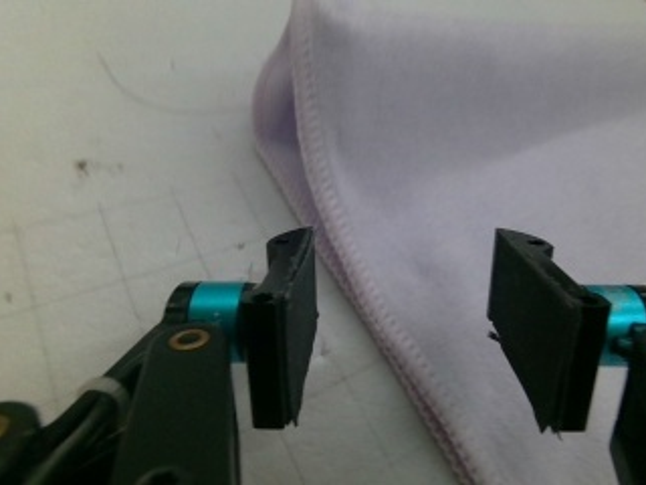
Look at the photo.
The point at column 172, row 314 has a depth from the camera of 7.8 centimeters.
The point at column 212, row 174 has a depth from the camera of 14.4 centimeters.
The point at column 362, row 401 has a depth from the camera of 11.1 centimeters.
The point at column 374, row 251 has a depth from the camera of 12.0 centimeters.
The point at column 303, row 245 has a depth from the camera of 9.3 centimeters.
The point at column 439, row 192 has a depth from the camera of 15.8 centimeters.
